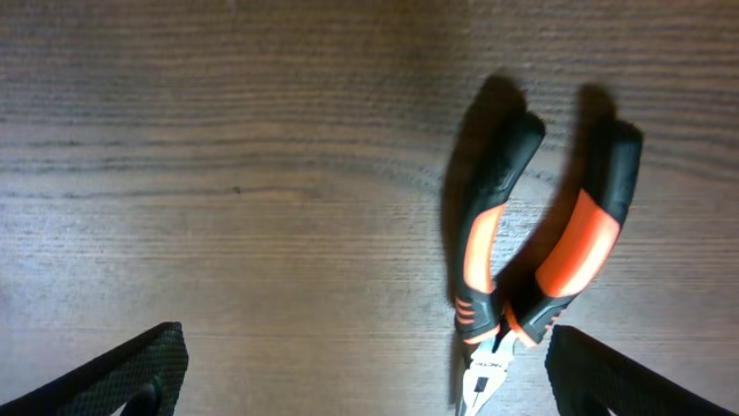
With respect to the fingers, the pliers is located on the right.
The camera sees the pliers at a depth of 141 mm.
